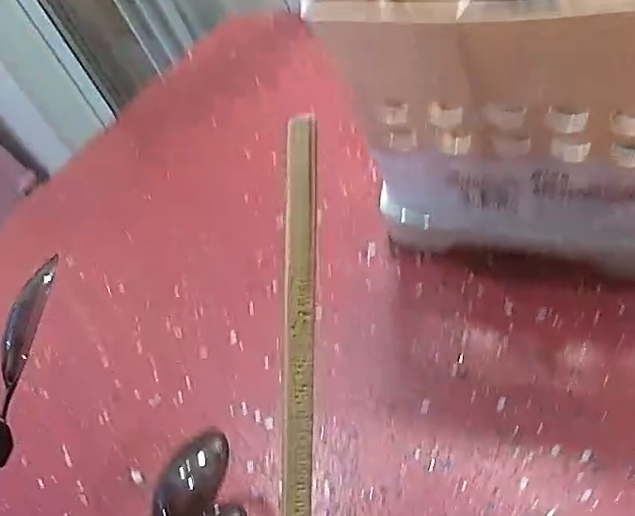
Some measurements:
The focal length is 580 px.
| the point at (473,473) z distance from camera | 19.8 cm |
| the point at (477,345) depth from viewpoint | 23.9 cm |
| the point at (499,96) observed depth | 20.3 cm |
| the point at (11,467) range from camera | 28.4 cm |
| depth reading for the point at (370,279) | 28.8 cm |
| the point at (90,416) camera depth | 28.9 cm |
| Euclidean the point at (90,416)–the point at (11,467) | 6.2 cm |
